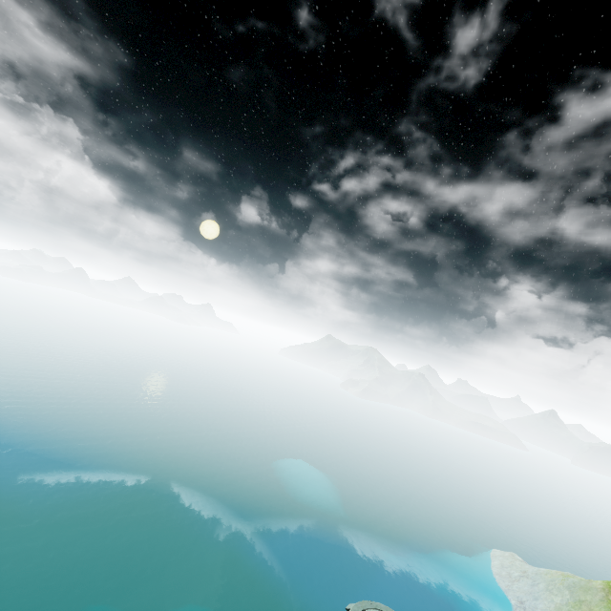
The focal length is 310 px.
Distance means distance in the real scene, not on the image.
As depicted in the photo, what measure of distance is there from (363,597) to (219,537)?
103 ft

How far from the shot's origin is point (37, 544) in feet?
175

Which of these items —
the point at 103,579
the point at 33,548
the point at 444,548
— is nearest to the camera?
the point at 103,579

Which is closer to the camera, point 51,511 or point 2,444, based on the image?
point 51,511

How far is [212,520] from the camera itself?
70625 millimetres

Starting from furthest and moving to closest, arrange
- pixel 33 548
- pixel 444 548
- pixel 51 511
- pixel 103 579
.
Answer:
pixel 444 548 > pixel 51 511 > pixel 33 548 > pixel 103 579

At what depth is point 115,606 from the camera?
1610 inches

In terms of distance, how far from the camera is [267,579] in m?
58.5

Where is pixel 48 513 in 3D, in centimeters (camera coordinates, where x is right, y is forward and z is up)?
(-4887, 5803, -3944)

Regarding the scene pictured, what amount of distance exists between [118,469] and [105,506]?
1018 cm

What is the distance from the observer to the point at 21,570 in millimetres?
49750

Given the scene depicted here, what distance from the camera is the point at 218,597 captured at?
5478 cm

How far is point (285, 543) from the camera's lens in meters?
70.2

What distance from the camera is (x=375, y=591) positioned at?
60.8m

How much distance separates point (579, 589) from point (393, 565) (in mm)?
33149

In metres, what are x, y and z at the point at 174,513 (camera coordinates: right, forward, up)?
(-29.51, 68.69, -46.69)

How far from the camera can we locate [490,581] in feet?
211

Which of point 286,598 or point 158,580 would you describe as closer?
point 158,580

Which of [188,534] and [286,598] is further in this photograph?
[188,534]

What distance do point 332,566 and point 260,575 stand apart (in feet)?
56.1

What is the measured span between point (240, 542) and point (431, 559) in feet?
145

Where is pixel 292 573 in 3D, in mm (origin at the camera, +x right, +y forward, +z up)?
(-2608, 61812, -54183)

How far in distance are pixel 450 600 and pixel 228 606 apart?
142 ft
